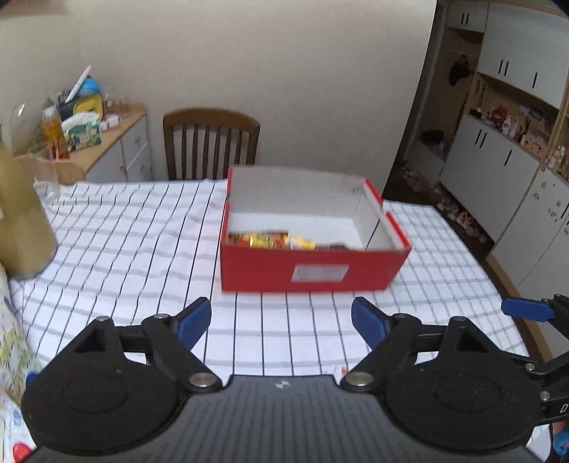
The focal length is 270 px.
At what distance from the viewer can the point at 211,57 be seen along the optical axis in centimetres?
89.2

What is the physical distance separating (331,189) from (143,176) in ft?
2.969

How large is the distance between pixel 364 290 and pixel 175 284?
306mm

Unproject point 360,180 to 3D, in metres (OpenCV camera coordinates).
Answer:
(0.161, -0.116, 0.518)

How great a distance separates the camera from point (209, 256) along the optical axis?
0.445m

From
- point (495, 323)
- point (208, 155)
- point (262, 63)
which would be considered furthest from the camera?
point (208, 155)

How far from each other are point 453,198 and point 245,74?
2275 millimetres

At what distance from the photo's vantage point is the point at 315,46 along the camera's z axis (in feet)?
2.996

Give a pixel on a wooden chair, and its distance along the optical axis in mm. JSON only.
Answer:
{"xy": [211, 116], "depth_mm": 1031}

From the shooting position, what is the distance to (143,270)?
0.394m

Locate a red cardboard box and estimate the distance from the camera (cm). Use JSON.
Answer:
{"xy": [313, 267], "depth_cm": 36.2}

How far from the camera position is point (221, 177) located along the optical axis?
1.227 m

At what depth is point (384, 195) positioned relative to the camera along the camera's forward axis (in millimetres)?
2298

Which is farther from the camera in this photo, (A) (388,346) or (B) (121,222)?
(B) (121,222)

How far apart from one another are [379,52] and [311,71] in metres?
0.340

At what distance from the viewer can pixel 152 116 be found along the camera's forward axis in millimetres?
1016

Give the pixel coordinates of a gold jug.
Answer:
(21,220)

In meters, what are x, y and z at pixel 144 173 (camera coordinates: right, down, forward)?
(-0.620, -0.287, 1.074)

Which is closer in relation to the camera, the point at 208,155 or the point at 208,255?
the point at 208,255

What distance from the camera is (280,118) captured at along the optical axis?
112.7 cm
